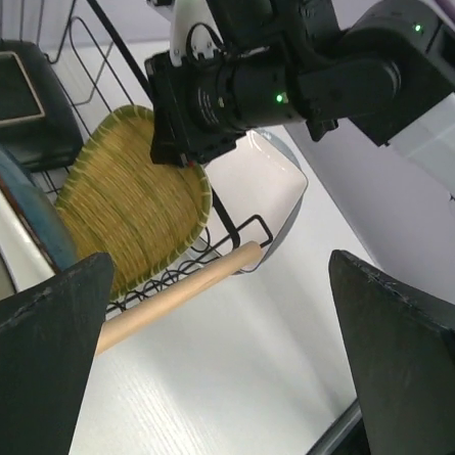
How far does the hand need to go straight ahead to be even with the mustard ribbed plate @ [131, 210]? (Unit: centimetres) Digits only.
20.2
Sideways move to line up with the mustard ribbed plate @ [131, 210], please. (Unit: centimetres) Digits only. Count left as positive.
9.9
